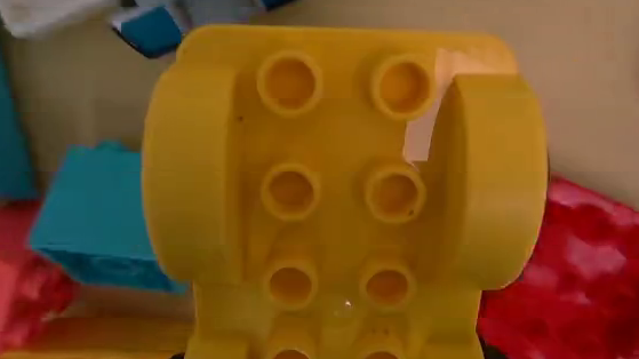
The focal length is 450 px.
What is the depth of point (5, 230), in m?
0.119
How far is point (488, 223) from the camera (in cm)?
6.2
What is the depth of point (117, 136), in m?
0.131
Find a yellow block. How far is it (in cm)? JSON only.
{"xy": [338, 258], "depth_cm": 7.6}
